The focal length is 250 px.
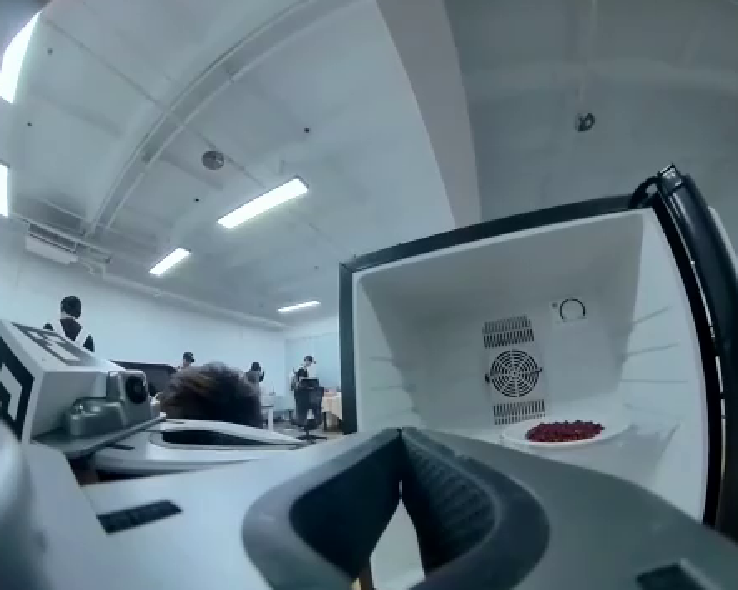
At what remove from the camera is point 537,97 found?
65.98 inches

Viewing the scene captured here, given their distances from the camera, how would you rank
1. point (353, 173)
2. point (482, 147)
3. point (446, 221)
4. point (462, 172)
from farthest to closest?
1. point (446, 221)
2. point (353, 173)
3. point (482, 147)
4. point (462, 172)

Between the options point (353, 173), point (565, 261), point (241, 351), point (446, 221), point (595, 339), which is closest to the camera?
point (565, 261)

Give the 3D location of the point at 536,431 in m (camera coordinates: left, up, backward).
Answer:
(-0.191, -0.159, -0.228)

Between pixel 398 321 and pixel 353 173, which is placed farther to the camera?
pixel 353 173

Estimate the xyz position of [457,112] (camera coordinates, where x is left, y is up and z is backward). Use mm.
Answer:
(-369, 819, -935)

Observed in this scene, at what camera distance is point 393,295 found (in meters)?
0.359

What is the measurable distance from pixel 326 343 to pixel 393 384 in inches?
216.76

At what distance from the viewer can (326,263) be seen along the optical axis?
16.110 ft

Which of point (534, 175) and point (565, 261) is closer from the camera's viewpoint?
point (565, 261)

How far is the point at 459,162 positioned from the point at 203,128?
8.827 feet

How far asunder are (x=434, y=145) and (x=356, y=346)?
120.0 centimetres

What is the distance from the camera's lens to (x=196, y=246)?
4159 millimetres

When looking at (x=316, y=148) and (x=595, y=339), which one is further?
(x=316, y=148)

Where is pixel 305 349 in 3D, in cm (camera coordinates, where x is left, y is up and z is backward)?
(155.8, -130.8, -594.5)

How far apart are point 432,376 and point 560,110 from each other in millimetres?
2921

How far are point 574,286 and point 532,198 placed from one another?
11.431 ft

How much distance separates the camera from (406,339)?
0.413m

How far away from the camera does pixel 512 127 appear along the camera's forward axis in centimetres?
204.6

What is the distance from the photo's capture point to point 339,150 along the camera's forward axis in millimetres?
2659

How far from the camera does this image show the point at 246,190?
3.118 metres

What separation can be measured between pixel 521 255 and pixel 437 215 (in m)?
3.677

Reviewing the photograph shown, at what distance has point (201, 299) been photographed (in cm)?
578.1
